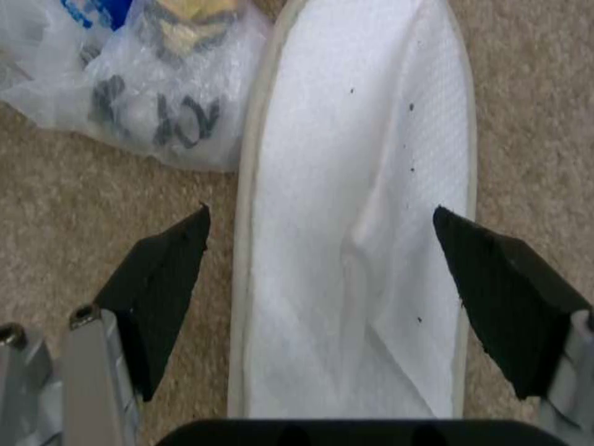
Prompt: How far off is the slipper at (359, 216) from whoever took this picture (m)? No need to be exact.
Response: 0.11

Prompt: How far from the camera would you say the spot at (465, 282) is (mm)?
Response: 104

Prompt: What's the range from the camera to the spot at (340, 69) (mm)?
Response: 129

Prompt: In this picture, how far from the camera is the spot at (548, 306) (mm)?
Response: 72

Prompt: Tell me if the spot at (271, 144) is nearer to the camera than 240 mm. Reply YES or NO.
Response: YES

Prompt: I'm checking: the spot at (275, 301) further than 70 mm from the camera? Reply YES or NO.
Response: YES

